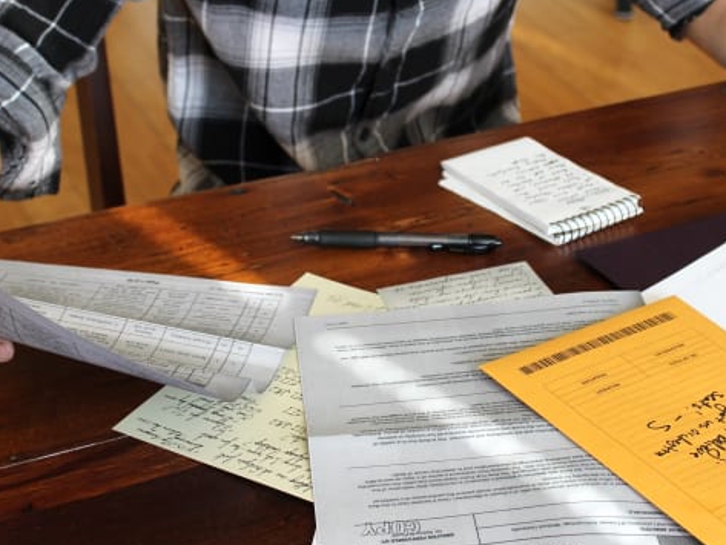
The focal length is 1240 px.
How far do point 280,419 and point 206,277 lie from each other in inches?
7.8

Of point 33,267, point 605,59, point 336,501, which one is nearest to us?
point 336,501

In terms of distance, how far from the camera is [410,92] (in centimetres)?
141

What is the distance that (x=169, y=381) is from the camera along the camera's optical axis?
77 cm

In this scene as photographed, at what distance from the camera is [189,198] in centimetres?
106

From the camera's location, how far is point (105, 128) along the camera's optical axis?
4.55 feet

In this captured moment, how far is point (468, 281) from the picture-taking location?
935 mm

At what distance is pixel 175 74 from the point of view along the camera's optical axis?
4.63 feet

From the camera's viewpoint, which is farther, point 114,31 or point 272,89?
point 114,31

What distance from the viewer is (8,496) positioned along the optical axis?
74 cm

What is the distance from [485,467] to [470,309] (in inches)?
7.0

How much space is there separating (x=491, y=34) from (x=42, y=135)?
57 cm

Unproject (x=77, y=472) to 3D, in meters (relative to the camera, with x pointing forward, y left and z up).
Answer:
(0.76, 0.17, -0.12)

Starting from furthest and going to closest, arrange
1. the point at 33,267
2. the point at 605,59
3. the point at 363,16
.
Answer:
the point at 605,59 → the point at 363,16 → the point at 33,267

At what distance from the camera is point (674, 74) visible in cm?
298

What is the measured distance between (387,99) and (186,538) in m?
0.78

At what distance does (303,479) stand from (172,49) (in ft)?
2.59

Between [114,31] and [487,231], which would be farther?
[114,31]

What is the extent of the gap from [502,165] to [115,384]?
0.42 metres

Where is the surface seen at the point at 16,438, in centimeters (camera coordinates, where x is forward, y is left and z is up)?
(79, 22, -10)

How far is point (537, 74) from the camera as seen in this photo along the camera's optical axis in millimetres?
3040

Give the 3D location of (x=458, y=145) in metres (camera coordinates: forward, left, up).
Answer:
(1.14, -0.09, 0.12)

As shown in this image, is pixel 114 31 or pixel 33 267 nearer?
pixel 33 267
